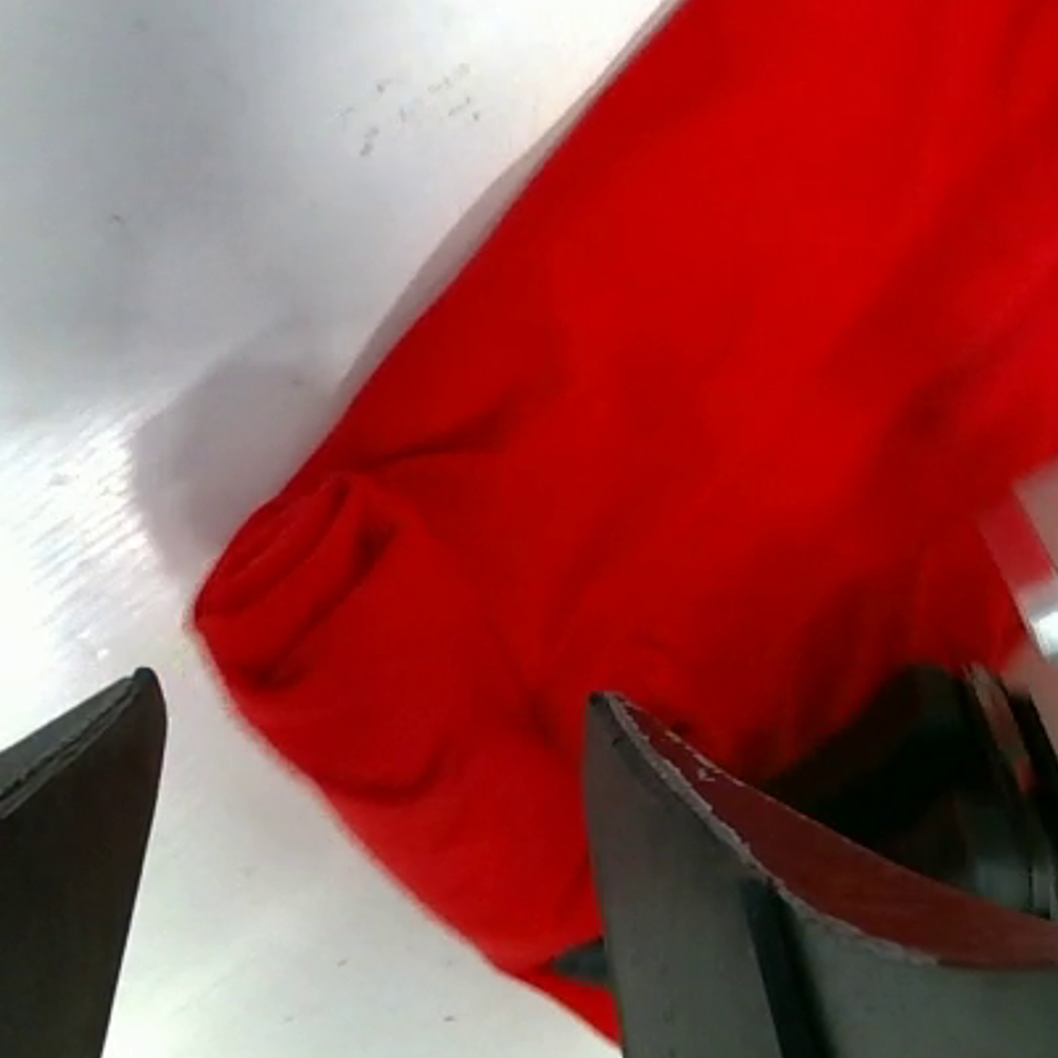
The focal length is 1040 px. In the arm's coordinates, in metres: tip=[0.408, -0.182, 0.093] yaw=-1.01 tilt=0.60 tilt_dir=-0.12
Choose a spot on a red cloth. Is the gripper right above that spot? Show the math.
Red cloth: at (877, 249)
Going straight down, the gripper lands at: (238, 526)
Error right in the image ≈ 0.154 m
Error up in the image ≈ 0.051 m
Image right, in the arm's axes = (cos(yaw), sin(yaw)) = (cos(-1.01), sin(-1.01)) = (0.532, -0.847)
Image up, in the arm's axes = (-sin(yaw), cos(yaw)) = (0.847, 0.532)
Move = error right × image right + error up × image up = 0.154 × (0.532, -0.847) + 0.051 × (0.847, 0.532) = (0.125, -0.103) m
Goal = tip + move = (0.408, -0.182) + (0.125, -0.103) = (0.533, -0.285) m
Length of the move = √(0.125² + (-0.103)²) = 0.162 m
Lined up (within 0.02 m)? 0.162 ≥ 0.02, so no
